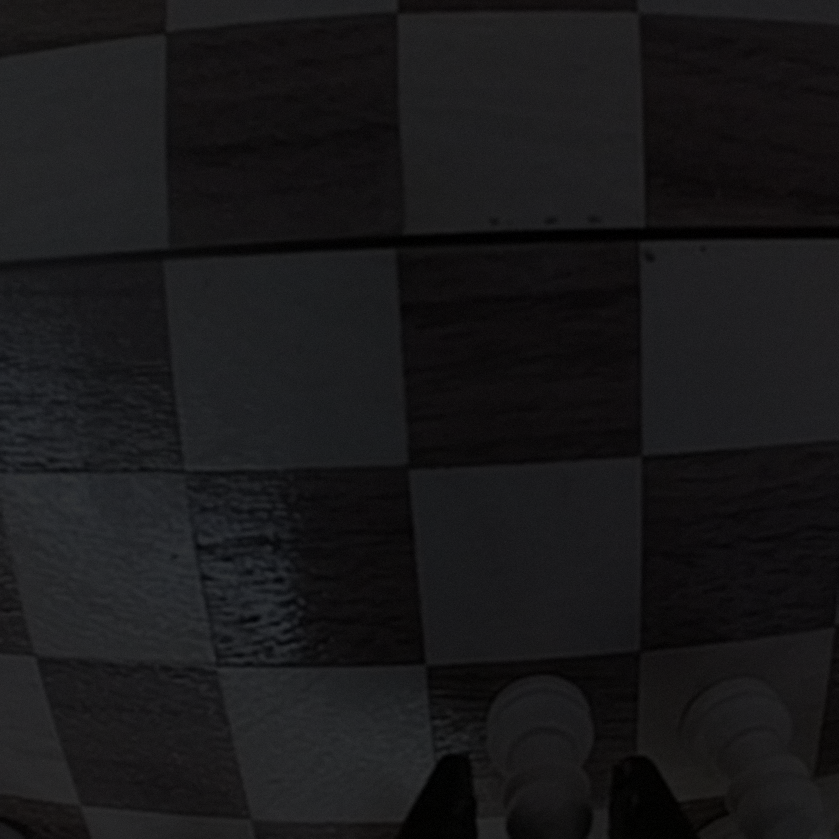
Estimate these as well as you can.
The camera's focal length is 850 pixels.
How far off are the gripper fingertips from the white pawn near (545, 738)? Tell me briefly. From the end effector fingertips to the white pawn near (545, 738) it is 1.5 centimetres.
